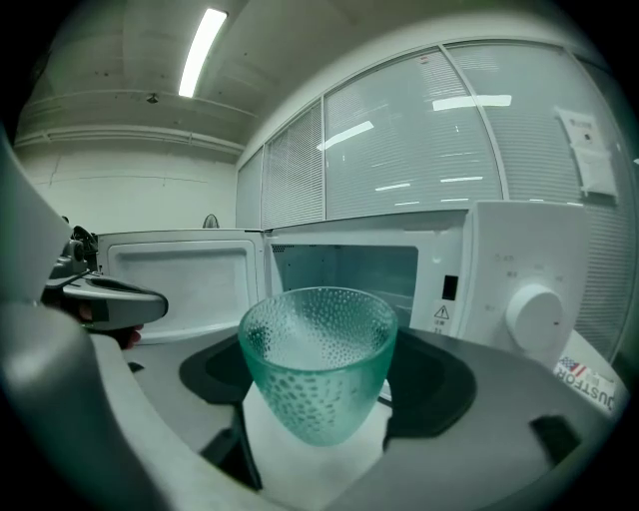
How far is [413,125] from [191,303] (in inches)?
47.53

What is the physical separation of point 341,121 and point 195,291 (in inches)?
53.79

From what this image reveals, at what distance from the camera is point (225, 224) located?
251.3 centimetres

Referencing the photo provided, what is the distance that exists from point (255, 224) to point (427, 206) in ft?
6.468

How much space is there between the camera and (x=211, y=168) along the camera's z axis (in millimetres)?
2298

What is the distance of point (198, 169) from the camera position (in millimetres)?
2151

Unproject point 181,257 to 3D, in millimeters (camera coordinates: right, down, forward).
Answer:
(-254, 8, 221)

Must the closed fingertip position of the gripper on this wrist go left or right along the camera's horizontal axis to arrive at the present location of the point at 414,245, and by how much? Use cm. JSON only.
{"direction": "right", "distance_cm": 9.6}

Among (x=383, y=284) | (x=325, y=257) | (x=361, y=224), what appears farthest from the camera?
(x=325, y=257)

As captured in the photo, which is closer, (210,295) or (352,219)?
(352,219)

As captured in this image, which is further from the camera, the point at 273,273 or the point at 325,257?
the point at 325,257

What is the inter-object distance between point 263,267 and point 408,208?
30.35 inches

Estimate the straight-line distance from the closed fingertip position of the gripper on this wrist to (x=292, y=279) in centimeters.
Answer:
28.4

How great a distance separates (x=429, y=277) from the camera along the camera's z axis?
120 millimetres

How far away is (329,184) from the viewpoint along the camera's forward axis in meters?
1.065

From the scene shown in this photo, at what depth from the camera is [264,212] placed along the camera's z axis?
1.780 metres

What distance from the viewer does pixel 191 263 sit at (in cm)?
23.4

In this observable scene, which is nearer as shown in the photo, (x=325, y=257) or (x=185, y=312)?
(x=185, y=312)

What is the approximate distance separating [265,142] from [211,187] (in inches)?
56.73

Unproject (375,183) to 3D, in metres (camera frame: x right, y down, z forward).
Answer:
(0.339, -0.426, 0.828)

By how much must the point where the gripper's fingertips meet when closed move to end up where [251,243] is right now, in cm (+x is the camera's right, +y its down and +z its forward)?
(-13.4, -7.6, 18.9)

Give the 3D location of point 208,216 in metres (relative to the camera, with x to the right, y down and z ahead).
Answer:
(-1.946, -0.664, 2.259)

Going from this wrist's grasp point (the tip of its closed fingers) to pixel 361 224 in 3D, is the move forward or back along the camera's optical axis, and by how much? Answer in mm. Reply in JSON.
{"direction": "forward", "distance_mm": 58}

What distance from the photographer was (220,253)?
266 mm

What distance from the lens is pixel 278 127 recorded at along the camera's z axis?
1497 millimetres

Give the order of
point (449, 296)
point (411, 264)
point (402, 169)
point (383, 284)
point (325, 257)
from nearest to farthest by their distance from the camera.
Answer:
point (449, 296)
point (411, 264)
point (383, 284)
point (325, 257)
point (402, 169)

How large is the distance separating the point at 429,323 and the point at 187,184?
3.424m
